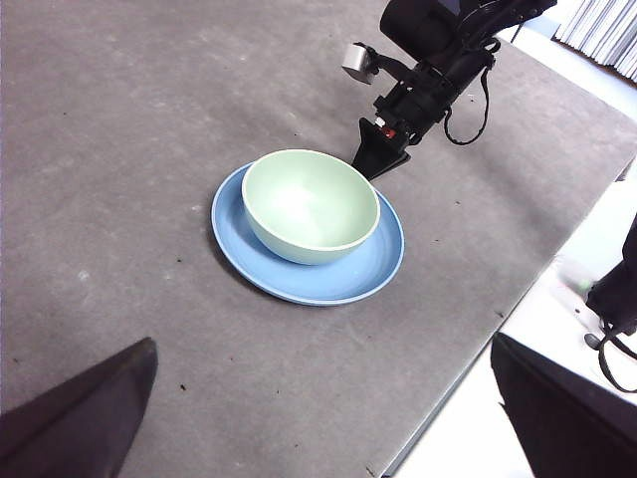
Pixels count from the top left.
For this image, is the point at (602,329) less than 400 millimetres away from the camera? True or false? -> false
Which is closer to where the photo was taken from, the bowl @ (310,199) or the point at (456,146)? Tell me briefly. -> Pretty sure it's the bowl @ (310,199).
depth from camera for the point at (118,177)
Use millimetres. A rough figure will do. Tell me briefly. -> I'd estimate 474 millimetres.
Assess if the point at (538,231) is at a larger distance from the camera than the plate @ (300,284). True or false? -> true
